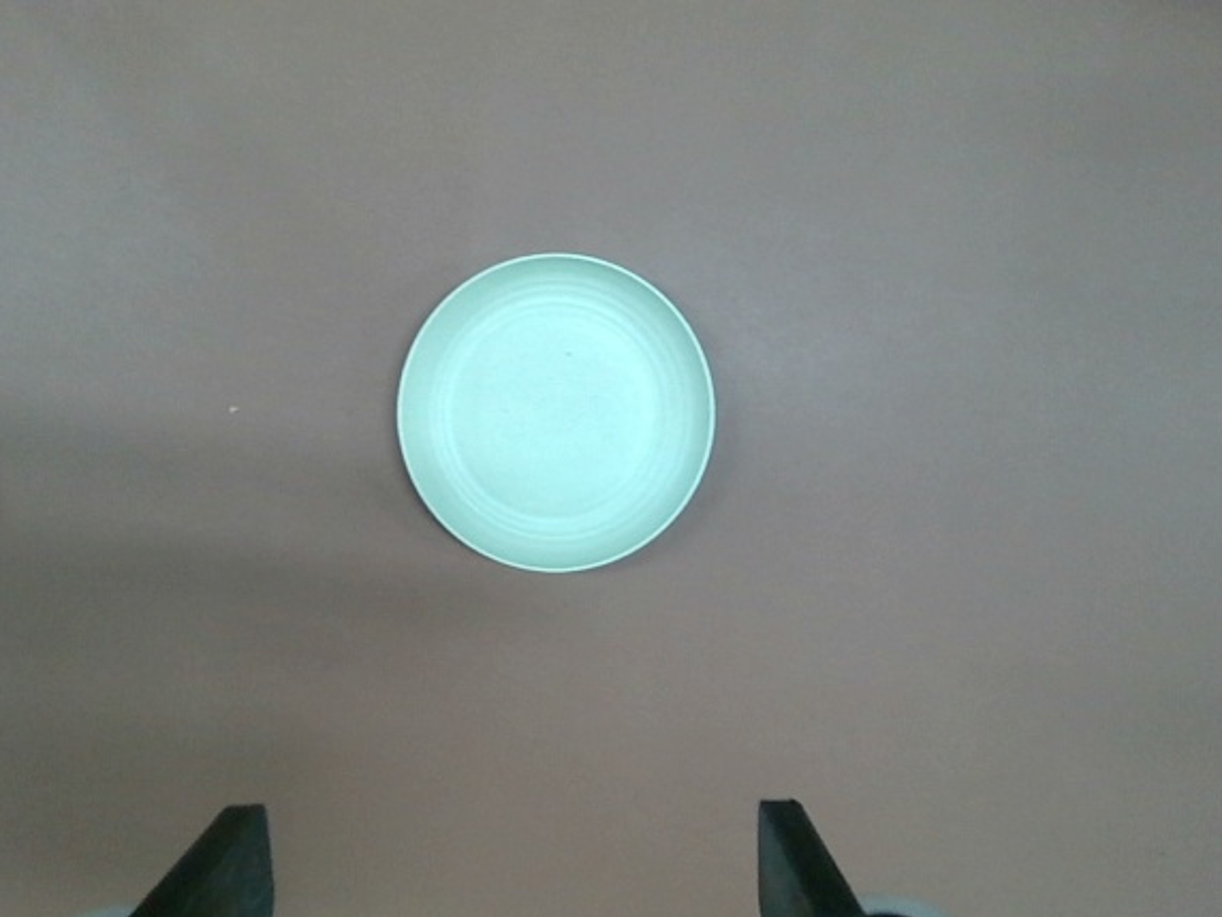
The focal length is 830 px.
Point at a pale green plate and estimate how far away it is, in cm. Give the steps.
Pixel: (556, 405)
Edge pixels: (555, 255), (555, 571)
Size in pixels = 571 - 255 = 316 px
Physical size ~ 22.6 cm
Depth = focal length * physical size / size in pixels = 830 * 22.6 / 316 = 59.4 cm
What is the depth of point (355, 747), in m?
0.65
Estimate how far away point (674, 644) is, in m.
0.64
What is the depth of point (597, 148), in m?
0.58
